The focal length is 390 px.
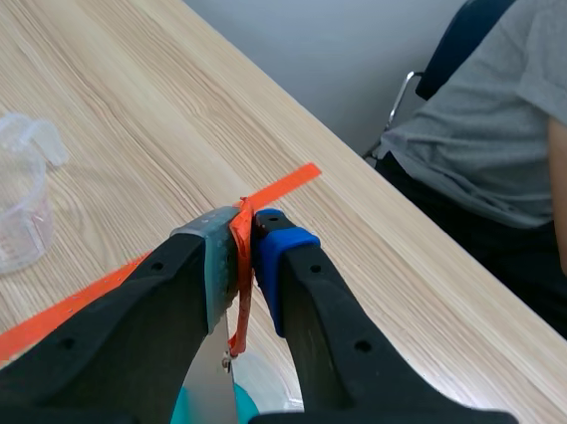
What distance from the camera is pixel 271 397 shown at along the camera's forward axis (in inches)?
12.37

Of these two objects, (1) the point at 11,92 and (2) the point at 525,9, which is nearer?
(1) the point at 11,92

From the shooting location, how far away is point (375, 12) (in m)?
0.803

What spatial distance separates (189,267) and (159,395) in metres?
0.029

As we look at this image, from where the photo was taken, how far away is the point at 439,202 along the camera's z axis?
696 mm

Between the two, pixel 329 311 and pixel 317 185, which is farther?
pixel 317 185

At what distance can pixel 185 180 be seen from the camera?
0.422 metres

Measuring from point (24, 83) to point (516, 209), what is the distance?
74.1 centimetres

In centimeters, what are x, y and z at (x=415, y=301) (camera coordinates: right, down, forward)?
(13.3, 9.0, 39.2)

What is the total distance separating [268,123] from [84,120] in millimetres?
215

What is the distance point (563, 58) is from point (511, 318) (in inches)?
11.94

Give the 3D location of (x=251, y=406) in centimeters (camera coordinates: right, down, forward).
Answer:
(-2.3, 14.0, 27.7)

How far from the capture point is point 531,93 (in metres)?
0.473

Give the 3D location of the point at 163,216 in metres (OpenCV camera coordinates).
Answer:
(-0.119, 0.005, 0.391)

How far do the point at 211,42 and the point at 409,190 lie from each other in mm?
423

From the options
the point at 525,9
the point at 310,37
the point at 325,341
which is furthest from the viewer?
the point at 310,37

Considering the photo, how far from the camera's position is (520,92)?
490mm

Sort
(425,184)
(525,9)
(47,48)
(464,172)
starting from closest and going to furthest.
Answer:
1. (47,48)
2. (525,9)
3. (464,172)
4. (425,184)

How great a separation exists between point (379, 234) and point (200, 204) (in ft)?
0.644

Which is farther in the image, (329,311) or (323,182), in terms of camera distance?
(323,182)

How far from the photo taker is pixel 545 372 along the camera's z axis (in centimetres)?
37.5

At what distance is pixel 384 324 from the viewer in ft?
1.217

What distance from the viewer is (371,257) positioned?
0.412m
